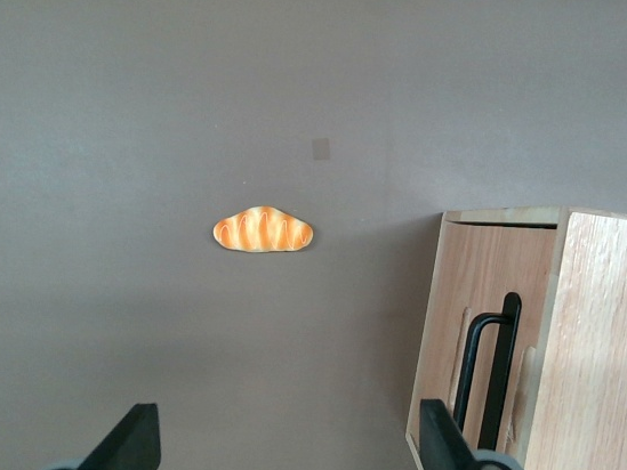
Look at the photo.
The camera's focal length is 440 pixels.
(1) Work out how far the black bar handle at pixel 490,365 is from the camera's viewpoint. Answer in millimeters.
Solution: 408
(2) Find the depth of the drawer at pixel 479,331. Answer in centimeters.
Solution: 37.2
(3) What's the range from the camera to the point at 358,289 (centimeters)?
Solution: 63.8
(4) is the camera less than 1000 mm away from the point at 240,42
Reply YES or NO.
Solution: YES.
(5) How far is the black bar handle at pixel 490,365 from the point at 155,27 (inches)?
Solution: 23.8
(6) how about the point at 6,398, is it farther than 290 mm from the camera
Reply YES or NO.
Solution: YES.
